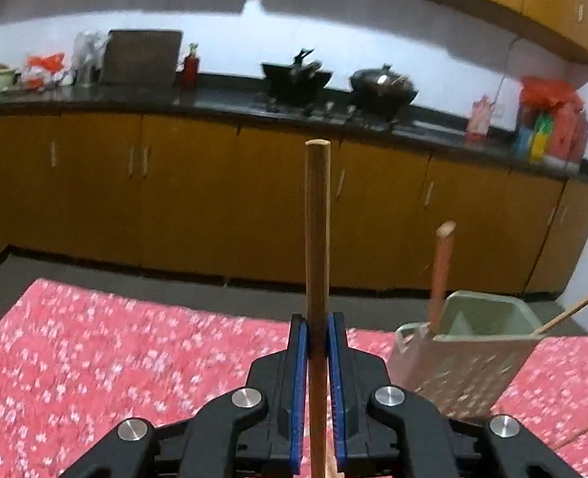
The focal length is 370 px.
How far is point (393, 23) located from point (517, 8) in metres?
0.65

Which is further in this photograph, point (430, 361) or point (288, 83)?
point (288, 83)

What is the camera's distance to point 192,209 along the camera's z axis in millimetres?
1409

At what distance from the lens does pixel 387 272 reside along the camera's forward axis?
1.61 metres

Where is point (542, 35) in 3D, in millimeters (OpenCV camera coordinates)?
(1323, -1103, 1435)

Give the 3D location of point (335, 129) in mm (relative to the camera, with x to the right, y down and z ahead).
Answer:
(147, -398, 1306)

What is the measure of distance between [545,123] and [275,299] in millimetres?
1766

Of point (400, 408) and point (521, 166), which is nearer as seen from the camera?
point (400, 408)

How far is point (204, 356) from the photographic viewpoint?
0.39m

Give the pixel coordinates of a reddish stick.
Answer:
[440,274]

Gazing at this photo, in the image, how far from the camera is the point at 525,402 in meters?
0.37

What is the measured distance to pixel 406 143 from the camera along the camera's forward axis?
134.4 centimetres

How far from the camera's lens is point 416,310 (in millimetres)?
1608

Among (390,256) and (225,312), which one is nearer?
(225,312)

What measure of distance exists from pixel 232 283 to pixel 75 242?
0.74m

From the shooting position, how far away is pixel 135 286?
146.9cm

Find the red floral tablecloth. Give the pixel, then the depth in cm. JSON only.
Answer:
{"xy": [78, 382], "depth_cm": 31.5}

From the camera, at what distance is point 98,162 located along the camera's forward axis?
1.29 m
